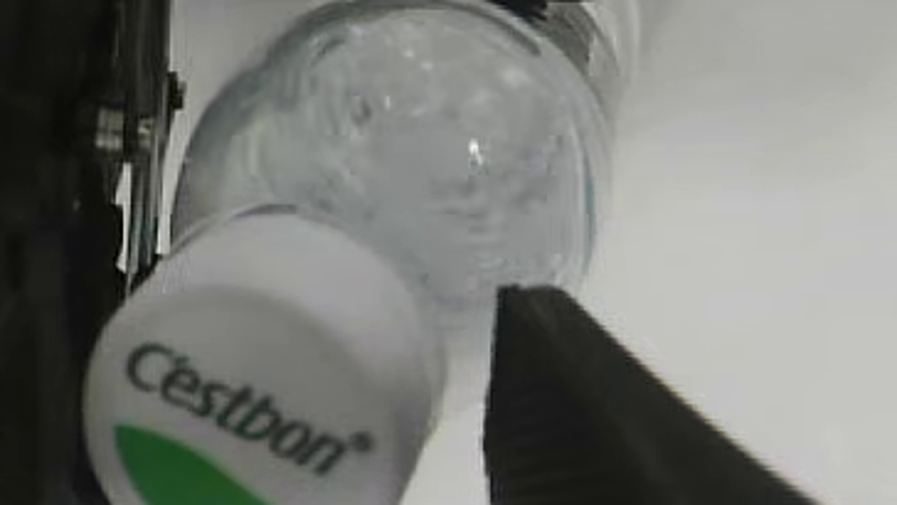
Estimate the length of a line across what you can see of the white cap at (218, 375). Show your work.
Physical size: about 3.3 cm
Opposite edges: (112, 322), (411, 471)
Size in the image = sqrt((411 - 112)^2 + (471 - 322)^2) = 334 px
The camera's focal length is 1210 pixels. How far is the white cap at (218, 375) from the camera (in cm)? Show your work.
Depth = focal length * physical size / size in the image = 1210 * 3.3 / 334 = 12.0 cm
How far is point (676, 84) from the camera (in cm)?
28.8
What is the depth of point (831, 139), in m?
0.28
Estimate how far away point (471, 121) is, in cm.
17.2
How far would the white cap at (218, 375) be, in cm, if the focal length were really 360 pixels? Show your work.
Depth = focal length * physical size / size in the image = 360 * 3.3 / 334 = 3.6 cm
